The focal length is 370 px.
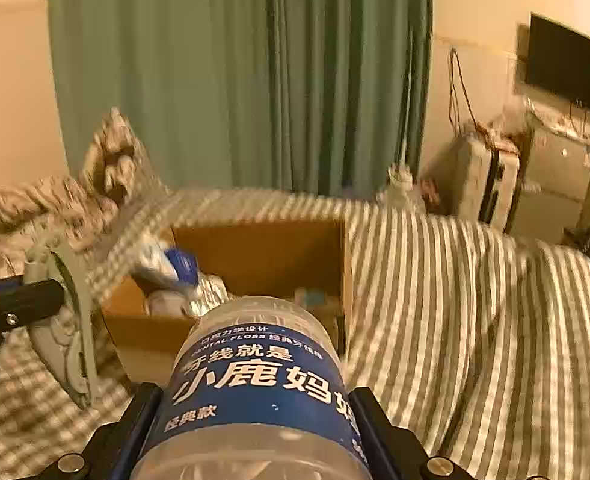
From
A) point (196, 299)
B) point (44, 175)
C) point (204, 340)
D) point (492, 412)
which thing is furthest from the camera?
point (44, 175)

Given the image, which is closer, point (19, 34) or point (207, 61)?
point (19, 34)

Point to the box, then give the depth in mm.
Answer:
[293, 241], 450 mm

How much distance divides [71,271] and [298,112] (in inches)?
88.13

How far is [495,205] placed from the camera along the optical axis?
5.450 feet

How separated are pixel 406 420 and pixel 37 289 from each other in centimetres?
32.4

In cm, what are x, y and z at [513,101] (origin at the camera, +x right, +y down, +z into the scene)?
(126.9, -83.8, 177.2)

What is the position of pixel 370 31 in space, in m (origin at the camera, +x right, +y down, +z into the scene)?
(0.464, -1.239, 1.912)

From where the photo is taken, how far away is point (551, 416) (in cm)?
24.7

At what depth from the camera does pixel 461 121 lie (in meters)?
1.950

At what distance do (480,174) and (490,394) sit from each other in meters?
1.583

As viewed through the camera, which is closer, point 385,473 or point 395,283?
point 385,473

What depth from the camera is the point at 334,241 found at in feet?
1.463

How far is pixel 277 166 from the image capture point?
2.395m

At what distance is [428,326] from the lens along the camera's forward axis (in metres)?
0.430

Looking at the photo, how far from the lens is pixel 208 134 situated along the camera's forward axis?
150.9 cm

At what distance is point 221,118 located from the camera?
1.570 meters

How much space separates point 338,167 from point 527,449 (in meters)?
2.208

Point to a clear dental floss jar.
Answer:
(257,433)
